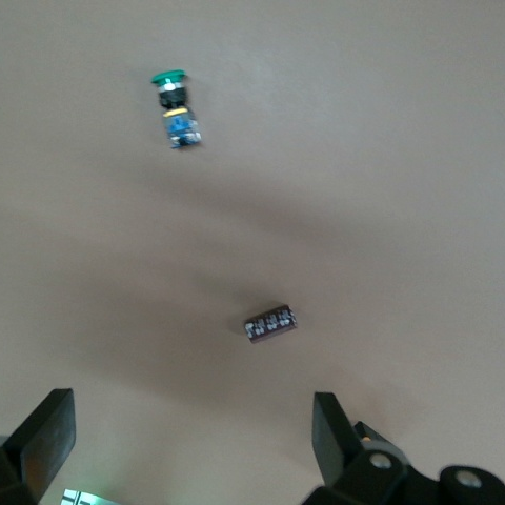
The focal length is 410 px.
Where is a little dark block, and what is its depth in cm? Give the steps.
Position in the image: (279, 320)
Edge pixels: (246, 332), (294, 314)
Apparent span = sqrt((294 - 246)^2 + (332 - 314)^2) = 51 px
True span ≈ 6.5 cm
Depth = focal length * true span / apparent span = 410 * 6.5 / 51 = 52.3 cm
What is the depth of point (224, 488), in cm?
62.6
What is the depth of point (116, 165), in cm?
48.7
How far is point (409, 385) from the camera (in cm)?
55.3
